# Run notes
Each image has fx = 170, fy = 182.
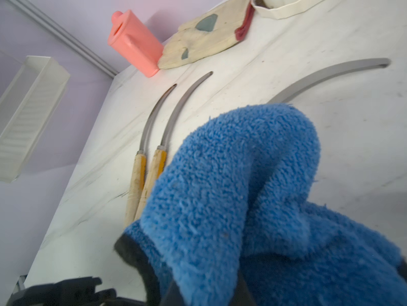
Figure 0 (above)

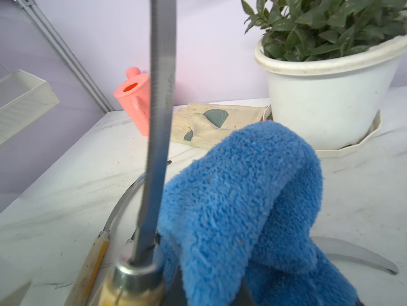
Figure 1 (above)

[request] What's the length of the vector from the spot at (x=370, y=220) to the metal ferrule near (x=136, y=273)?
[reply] Somewhere around 9.6 inches.
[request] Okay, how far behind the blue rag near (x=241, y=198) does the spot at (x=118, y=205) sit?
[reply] The spot at (x=118, y=205) sits 10.2 inches further back.
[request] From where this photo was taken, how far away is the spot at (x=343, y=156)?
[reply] 9.5 inches.
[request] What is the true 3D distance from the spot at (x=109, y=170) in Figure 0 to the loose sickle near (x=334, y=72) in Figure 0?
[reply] That's roughly 18.4 inches.
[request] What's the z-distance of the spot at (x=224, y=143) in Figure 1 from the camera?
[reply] 2.9 inches, roughly.
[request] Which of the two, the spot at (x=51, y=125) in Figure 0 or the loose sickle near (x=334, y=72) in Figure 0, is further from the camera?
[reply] The spot at (x=51, y=125) in Figure 0 is more distant.
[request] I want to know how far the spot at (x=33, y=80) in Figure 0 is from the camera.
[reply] About 21.1 inches.
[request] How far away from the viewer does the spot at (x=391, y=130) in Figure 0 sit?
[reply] That's 5.4 inches.
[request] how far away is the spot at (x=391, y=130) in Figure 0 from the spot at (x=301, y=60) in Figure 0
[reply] roughly 4.8 inches
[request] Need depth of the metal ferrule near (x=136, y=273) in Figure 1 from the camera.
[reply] Its depth is about 2.4 inches.
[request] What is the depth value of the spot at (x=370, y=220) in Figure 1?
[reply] Looks like 7.3 inches.
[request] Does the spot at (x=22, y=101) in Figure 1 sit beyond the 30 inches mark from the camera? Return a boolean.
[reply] false
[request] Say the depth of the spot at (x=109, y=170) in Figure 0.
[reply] Close to 17.0 inches.
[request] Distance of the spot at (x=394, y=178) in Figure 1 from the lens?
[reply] 8.0 inches, roughly.
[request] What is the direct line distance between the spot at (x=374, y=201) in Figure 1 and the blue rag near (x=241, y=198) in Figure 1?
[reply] Around 9.0 inches.
